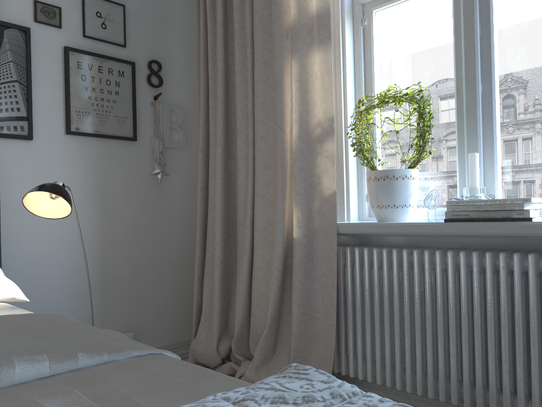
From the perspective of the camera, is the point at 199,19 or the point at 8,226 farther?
the point at 199,19

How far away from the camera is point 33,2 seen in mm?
2134

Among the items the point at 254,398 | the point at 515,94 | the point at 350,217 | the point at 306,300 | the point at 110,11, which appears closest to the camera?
the point at 254,398

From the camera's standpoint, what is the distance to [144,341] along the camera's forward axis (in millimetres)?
2499

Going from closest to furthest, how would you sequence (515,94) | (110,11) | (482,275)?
(482,275) → (515,94) → (110,11)

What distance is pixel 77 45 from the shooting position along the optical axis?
2274 millimetres

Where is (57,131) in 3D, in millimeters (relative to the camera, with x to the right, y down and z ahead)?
(-998, -379, 2199)

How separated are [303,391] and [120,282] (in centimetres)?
206

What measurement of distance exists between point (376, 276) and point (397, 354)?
0.30 metres

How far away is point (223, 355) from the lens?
7.39 feet

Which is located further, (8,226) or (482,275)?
(8,226)

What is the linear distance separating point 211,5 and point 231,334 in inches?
65.6

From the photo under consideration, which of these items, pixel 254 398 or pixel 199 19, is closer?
pixel 254 398

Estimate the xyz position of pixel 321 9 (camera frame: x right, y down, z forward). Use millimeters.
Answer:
(205, -827, 1921)

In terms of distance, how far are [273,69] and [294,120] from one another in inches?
10.0

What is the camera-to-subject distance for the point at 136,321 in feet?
8.10

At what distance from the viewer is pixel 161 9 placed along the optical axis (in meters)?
2.62

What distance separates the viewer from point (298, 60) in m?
1.98

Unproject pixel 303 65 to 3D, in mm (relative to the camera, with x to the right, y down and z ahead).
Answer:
(138, -619, 1983)

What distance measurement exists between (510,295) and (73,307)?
187 cm

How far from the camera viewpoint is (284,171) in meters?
2.00

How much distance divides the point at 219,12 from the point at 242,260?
1217mm

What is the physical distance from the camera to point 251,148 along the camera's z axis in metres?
2.17
